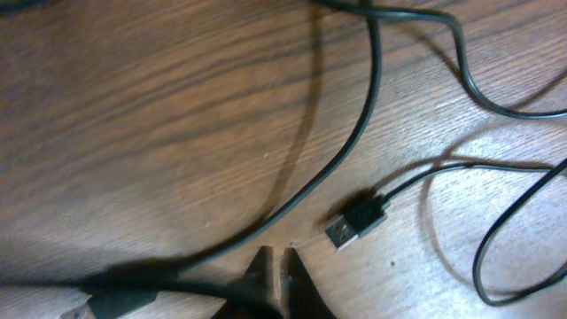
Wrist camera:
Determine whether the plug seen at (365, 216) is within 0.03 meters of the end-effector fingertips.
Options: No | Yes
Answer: No
